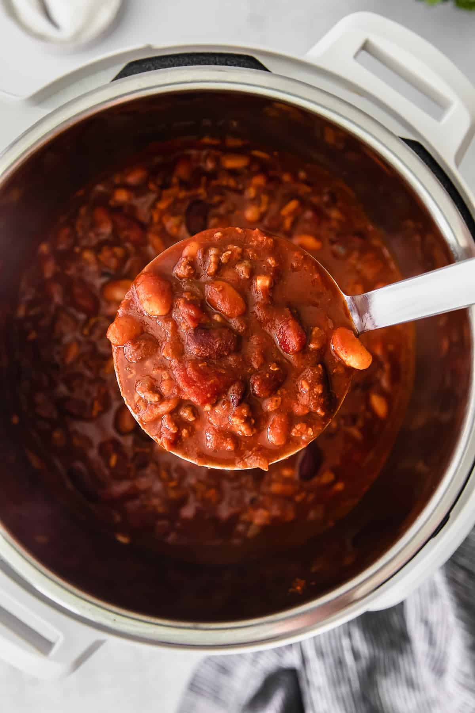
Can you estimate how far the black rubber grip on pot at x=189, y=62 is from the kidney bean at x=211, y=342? ~12.2 centimetres
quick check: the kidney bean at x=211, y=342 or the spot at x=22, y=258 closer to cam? the kidney bean at x=211, y=342
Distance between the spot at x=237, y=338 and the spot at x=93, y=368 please ~11.3 centimetres
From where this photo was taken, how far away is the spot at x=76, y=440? ~41.3 centimetres
